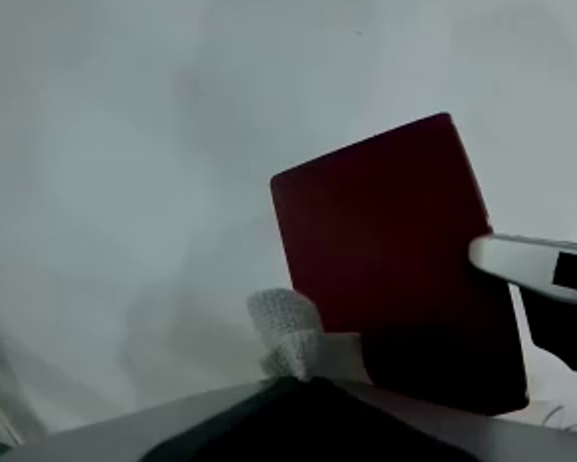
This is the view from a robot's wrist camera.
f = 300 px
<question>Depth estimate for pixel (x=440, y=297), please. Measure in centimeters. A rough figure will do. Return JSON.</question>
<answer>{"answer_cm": 17}</answer>
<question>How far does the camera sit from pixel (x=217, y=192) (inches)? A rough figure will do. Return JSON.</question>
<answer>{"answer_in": 14}</answer>
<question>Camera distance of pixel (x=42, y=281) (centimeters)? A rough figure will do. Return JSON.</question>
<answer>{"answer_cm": 39}</answer>
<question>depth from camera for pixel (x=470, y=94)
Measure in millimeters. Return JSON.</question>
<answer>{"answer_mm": 320}</answer>
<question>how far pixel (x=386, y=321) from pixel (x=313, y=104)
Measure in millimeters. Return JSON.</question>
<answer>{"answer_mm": 249}</answer>
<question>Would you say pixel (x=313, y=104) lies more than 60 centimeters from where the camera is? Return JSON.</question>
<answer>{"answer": false}</answer>
